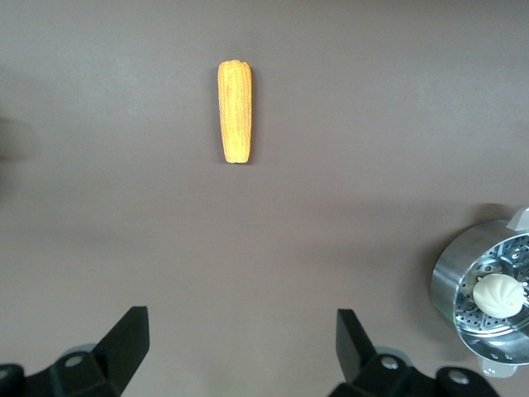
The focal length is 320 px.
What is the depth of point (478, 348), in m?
0.56
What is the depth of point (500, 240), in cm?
50.0
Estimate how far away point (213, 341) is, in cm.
62.1
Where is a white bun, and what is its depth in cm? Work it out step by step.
Pixel: (498, 295)
Edge pixels: (488, 315), (509, 275)
Span in pixels = √((509 − 488)² + (315 − 275)²) = 45 px
True span ≈ 8.1 cm
Depth = focal length × true span / span in pixels = 320 × 8.1 / 45 = 57.6 cm
